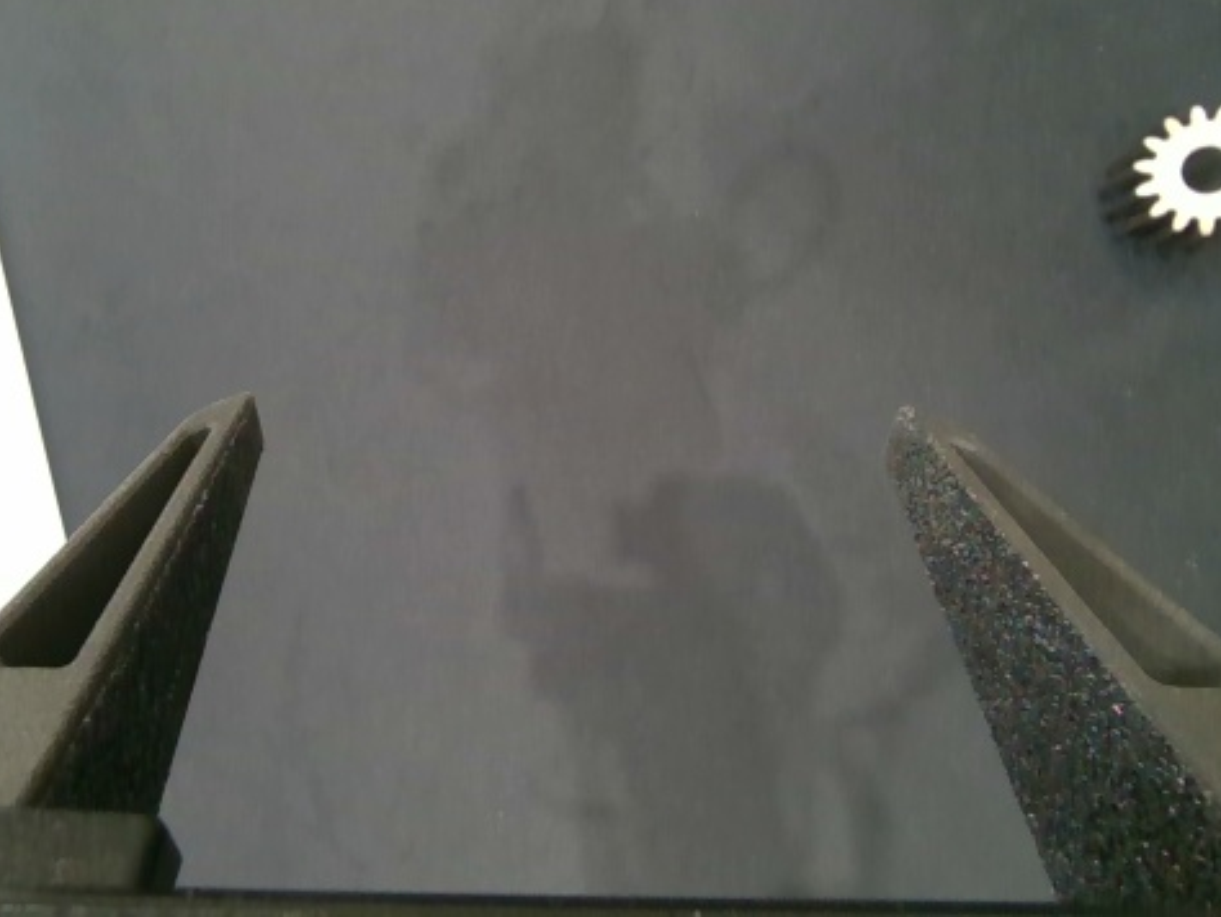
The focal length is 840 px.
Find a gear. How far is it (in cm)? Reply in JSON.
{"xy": [1206, 168], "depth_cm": 27.5}
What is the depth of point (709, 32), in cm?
32.6
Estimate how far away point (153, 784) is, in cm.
8.6
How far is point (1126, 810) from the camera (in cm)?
7.6
